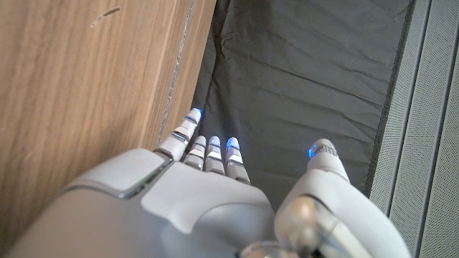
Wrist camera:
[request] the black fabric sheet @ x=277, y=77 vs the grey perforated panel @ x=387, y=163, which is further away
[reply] The grey perforated panel
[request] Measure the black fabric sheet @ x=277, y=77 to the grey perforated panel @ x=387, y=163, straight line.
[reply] 124.6 centimetres
